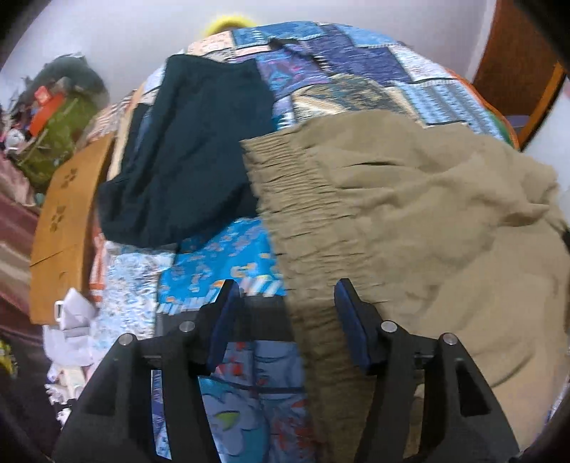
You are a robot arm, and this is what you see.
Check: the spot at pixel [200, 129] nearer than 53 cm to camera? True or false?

true

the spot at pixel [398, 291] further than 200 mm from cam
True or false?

false

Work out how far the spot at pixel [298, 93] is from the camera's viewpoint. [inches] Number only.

10.6

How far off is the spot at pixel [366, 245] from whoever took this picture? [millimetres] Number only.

117

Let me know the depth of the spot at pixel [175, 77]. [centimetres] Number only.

24.9

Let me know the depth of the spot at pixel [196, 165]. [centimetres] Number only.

25.2

